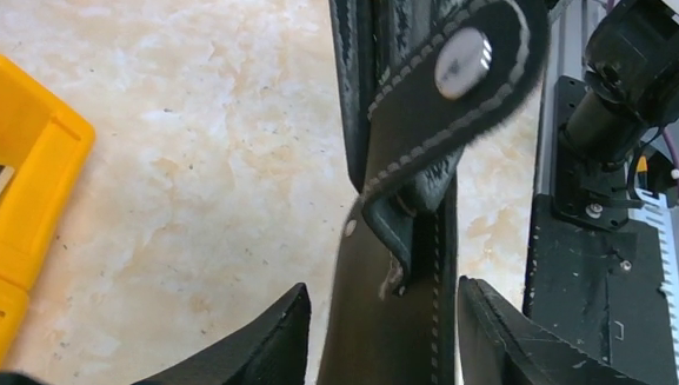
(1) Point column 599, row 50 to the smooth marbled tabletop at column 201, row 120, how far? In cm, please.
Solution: My estimate is 31.6 cm.
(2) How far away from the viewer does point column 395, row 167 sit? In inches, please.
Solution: Point column 395, row 167 sits about 3.4 in away.
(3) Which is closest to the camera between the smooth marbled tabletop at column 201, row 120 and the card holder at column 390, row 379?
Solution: The closer one is the card holder.
